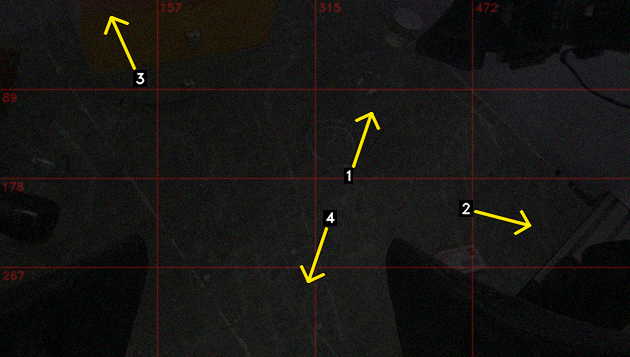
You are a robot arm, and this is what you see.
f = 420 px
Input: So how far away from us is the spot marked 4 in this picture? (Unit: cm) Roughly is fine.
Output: 51 cm
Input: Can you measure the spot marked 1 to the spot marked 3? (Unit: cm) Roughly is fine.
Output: 30 cm
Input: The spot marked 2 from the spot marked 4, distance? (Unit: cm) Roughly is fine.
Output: 37 cm
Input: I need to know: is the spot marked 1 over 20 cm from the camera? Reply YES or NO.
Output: YES
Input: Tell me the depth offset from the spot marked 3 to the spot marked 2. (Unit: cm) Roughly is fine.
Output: 25 cm
